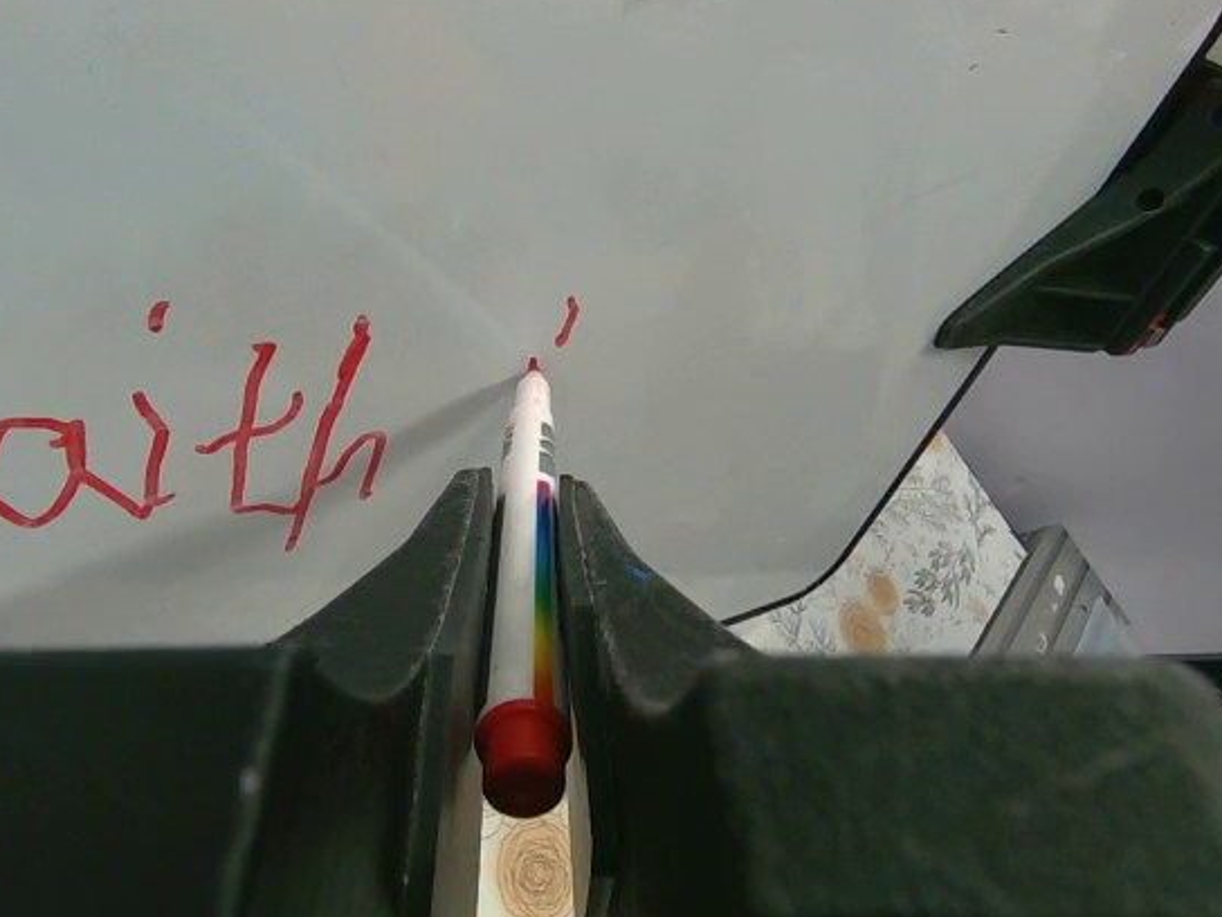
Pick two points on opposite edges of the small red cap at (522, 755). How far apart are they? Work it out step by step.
Real size ≈ 1.1 cm
Endpoints: (522, 700), (522, 816)
Size in pixels = 816 - 700 = 116 px
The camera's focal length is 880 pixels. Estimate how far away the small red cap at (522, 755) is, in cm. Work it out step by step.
Depth = focal length · real size / size in pixels = 880 · 1.1 / 116 = 8.3 cm
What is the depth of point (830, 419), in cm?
31.7
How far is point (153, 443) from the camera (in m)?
0.17
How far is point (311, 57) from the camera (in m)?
0.14
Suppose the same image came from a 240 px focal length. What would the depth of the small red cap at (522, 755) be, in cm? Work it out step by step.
Depth = focal length · real size / size in pixels = 240 · 1.1 / 116 = 2.3 cm
